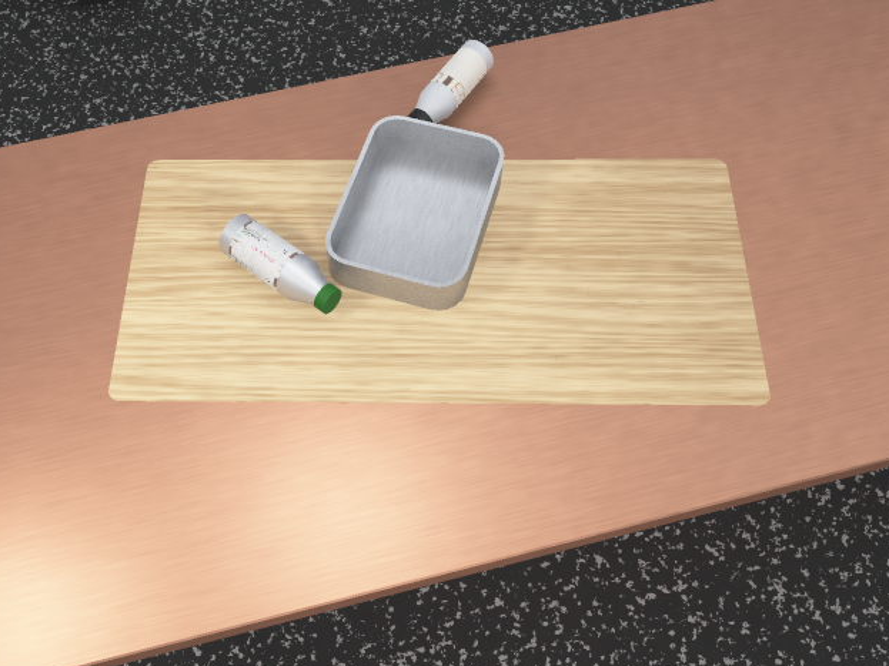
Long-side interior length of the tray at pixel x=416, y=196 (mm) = 197
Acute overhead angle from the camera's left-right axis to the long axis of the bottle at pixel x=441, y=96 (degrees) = 57
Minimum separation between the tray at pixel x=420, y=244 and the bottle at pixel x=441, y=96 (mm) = 7
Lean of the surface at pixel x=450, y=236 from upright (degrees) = 90
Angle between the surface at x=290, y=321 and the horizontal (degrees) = 0
